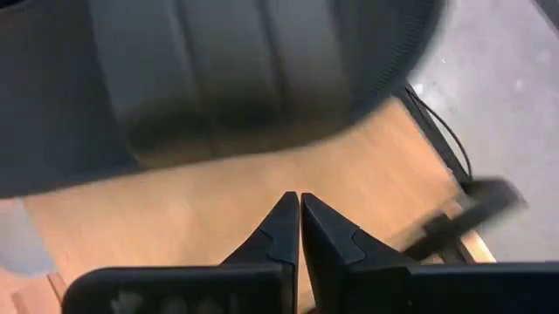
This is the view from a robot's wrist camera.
Tell me the distance from the camera to the spot at [56, 166]. Tell me briefly.
Answer:
The spot at [56, 166] sits about 13.3 cm away.
Tell me the distance from the camera to the spot at [363, 65]. Tell me briefly.
Answer:
The spot at [363, 65] sits about 11.7 cm away.
Tell me the distance from the camera to the spot at [354, 269]. Tell me briefly.
Answer:
The spot at [354, 269] sits about 5.8 cm away.
Tell me the distance from the camera to the spot at [21, 55]. Tell me briefly.
Answer:
The spot at [21, 55] sits about 13.4 cm away.
Tell me the distance from the camera to the spot at [93, 201]. Tell me briefly.
Answer:
The spot at [93, 201] sits about 15.3 cm away.
Tell me the distance from the camera to the spot at [405, 144]. Tell me briefly.
Answer:
The spot at [405, 144] sits about 14.8 cm away.
Check: the spot at [545, 67] nearer than 60 cm to camera?
Answer:
No
